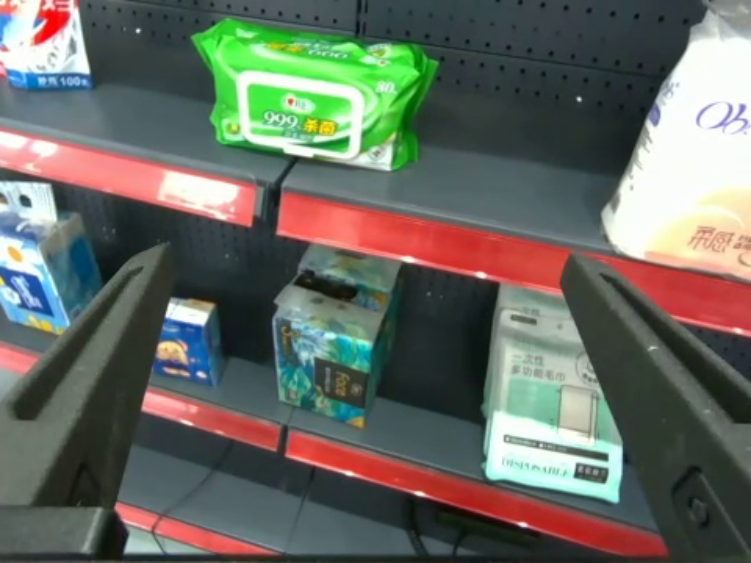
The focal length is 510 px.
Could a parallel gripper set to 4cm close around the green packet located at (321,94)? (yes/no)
No
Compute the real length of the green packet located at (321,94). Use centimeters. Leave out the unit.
18.1
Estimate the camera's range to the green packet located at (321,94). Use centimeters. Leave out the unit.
43.7
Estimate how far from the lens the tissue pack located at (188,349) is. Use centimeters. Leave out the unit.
69.1
